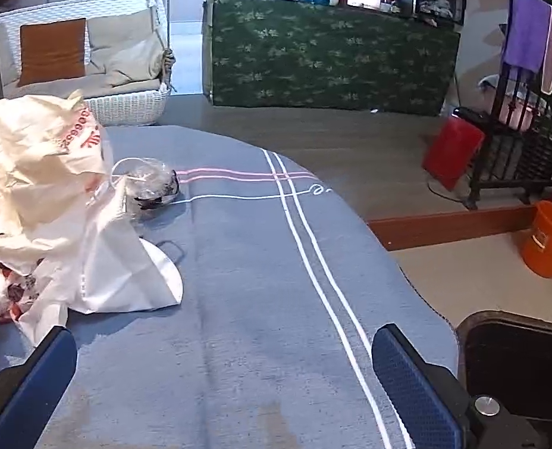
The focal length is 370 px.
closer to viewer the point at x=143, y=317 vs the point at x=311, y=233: point at x=143, y=317
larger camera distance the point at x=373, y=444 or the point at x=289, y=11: point at x=289, y=11
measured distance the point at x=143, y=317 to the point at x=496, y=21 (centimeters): 287
